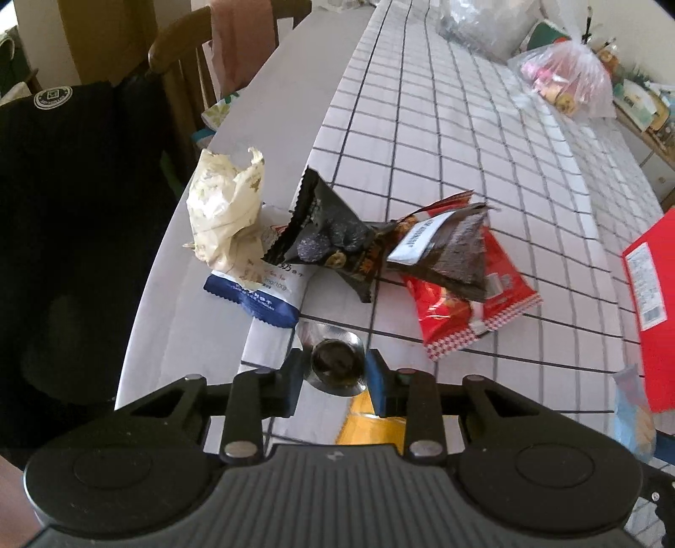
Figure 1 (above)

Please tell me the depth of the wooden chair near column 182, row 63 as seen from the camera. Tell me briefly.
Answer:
43.0 cm or so.
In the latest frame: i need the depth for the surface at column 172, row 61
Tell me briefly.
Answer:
The surface at column 172, row 61 sits about 39.2 cm away.
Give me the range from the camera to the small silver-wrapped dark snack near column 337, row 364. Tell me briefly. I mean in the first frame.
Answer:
Estimated at 14.7 cm.
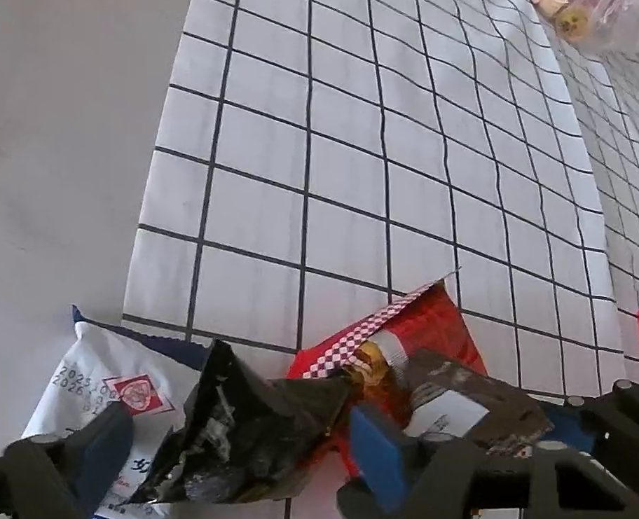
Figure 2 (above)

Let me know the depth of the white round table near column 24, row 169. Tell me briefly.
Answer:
Its depth is about 17.9 cm.
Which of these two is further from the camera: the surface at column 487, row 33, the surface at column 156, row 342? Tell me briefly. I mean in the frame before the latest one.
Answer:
I think the surface at column 487, row 33.
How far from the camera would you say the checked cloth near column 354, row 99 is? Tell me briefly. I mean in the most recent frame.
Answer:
The camera is 28.5 cm from the checked cloth near column 354, row 99.
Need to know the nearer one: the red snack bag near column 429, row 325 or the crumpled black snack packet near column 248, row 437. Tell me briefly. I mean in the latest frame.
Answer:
Should be the crumpled black snack packet.
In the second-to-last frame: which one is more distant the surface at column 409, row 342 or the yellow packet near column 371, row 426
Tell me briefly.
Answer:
The surface at column 409, row 342, it's more distant.
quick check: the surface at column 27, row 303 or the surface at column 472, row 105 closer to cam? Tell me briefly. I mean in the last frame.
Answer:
The surface at column 27, row 303 sits closer.
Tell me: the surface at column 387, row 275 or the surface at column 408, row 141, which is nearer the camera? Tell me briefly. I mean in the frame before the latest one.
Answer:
The surface at column 387, row 275 is in front.
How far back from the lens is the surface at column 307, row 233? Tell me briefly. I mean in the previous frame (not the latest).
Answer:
I'd say 16.1 cm.
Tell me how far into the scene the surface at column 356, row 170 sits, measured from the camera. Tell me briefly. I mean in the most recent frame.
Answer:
The camera is 26.3 cm from the surface at column 356, row 170.
